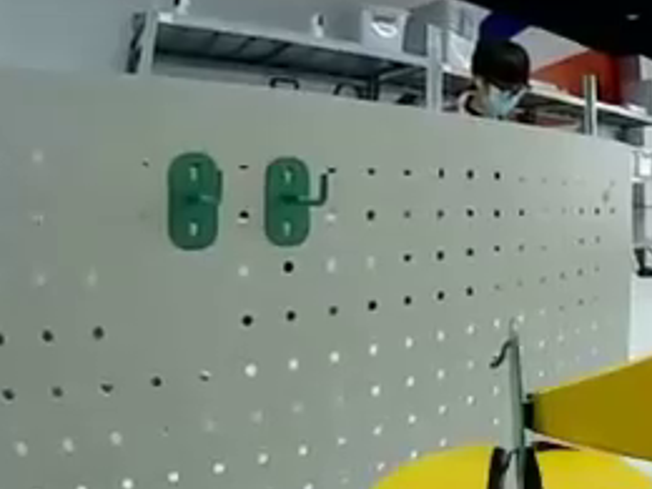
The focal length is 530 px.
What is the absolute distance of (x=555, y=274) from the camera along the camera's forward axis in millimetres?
387

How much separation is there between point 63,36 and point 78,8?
0.513 ft

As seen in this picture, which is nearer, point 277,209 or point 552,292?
point 277,209

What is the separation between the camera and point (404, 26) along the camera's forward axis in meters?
2.671

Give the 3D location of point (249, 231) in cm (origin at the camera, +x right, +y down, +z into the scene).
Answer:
(-3.9, -0.6, 26.8)

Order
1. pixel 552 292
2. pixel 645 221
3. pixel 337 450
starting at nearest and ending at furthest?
pixel 337 450 < pixel 552 292 < pixel 645 221

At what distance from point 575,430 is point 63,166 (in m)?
0.224

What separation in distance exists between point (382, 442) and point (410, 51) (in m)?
2.688

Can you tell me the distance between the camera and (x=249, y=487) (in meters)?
0.272

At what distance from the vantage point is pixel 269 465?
278mm

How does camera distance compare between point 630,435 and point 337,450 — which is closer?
point 630,435

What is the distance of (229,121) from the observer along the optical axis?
258 mm

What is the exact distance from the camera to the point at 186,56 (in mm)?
2476

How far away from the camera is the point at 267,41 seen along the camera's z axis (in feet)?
7.714

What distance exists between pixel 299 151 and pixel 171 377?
0.435ft

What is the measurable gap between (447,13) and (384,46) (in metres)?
0.443

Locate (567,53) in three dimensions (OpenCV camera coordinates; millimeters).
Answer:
(2039, -1672, 4049)

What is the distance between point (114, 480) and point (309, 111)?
8.57 inches

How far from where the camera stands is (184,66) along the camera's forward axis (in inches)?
99.42

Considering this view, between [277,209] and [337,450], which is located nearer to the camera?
[277,209]

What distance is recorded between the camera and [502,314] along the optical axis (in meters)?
0.361

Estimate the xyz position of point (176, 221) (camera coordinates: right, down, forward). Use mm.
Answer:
(-73, -9, 250)

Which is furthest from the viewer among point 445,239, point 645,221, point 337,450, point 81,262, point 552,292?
point 645,221
